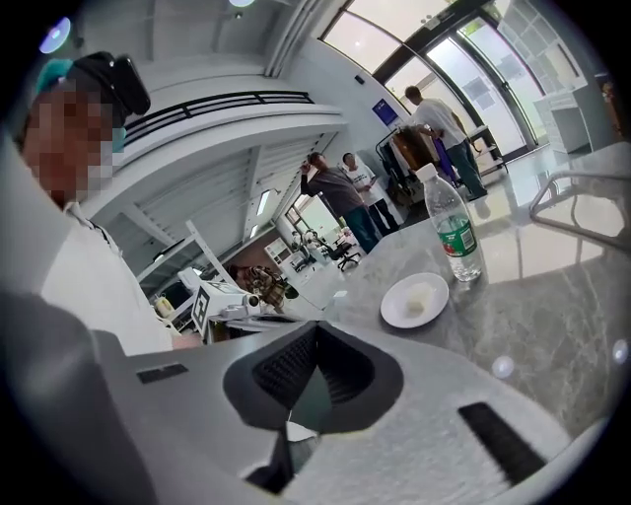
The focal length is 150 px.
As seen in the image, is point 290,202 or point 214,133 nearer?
point 214,133

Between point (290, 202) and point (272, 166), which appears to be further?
point (290, 202)

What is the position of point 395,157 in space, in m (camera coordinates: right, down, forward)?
(1.375, -1.611, 2.189)

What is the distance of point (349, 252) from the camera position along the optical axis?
4.047 metres

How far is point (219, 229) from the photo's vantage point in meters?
3.966

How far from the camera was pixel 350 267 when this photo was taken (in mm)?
3636

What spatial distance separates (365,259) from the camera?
2.188 ft

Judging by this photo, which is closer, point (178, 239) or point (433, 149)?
point (433, 149)

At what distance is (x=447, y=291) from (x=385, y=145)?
302.6 cm

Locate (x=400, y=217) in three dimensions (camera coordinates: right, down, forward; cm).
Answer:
(165.7, -63.4, 270.0)

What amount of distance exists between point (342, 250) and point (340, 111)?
3.242m

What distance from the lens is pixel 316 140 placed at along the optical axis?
10.743 ft

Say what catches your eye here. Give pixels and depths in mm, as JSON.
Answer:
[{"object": "plate", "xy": [414, 300], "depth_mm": 295}]

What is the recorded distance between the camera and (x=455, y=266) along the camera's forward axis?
0.227m

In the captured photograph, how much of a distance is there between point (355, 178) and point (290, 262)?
2.968 m

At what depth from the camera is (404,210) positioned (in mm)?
2803

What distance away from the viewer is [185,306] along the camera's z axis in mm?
866

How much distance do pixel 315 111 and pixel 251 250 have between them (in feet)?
13.325
